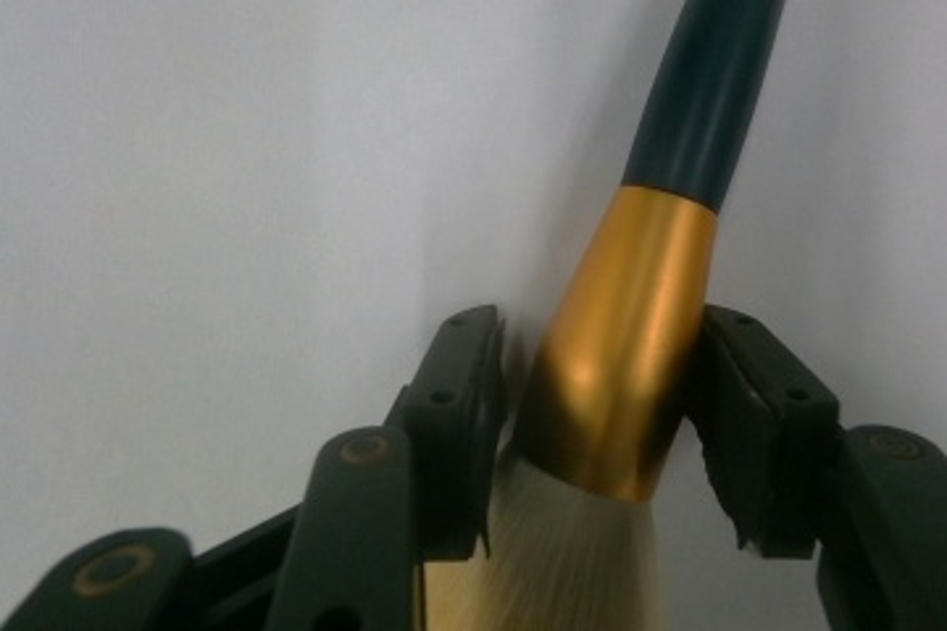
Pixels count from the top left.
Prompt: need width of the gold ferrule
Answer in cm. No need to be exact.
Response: 2 centimetres.

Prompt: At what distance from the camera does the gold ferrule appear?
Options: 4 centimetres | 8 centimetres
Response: 8 centimetres

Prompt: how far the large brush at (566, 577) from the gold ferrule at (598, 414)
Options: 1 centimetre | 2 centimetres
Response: 2 centimetres

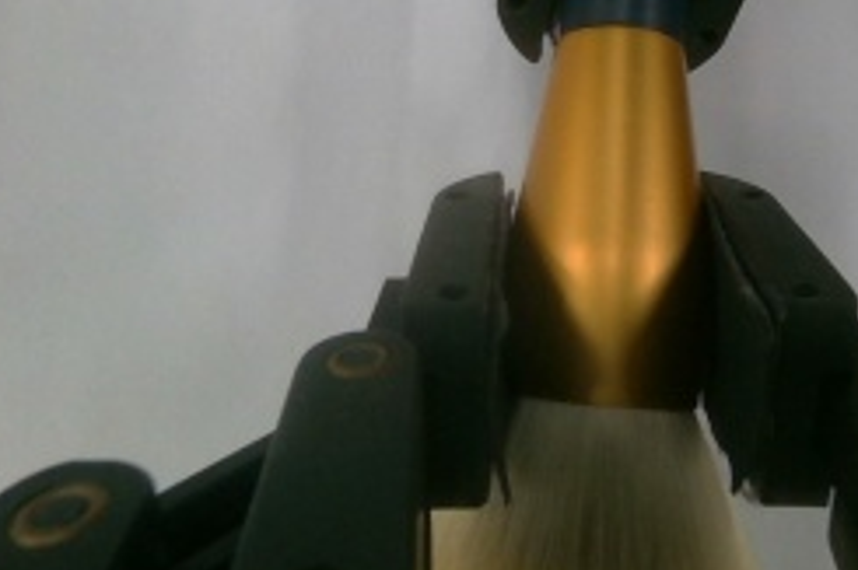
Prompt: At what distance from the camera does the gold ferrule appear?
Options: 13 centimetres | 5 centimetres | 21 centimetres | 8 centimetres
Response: 8 centimetres

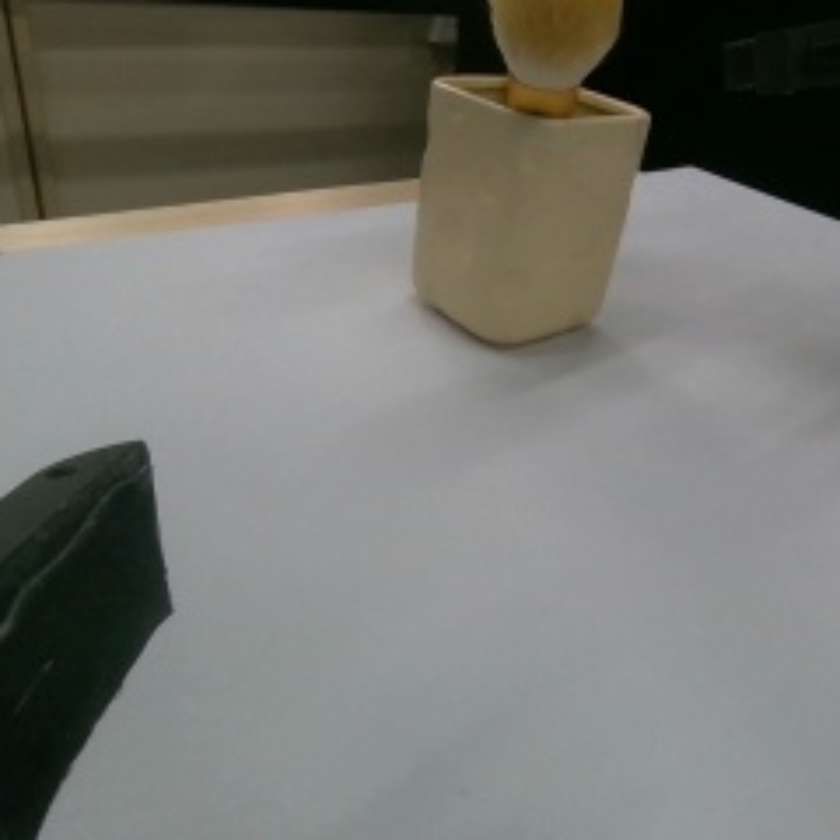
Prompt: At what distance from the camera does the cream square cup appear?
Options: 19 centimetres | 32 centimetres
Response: 32 centimetres

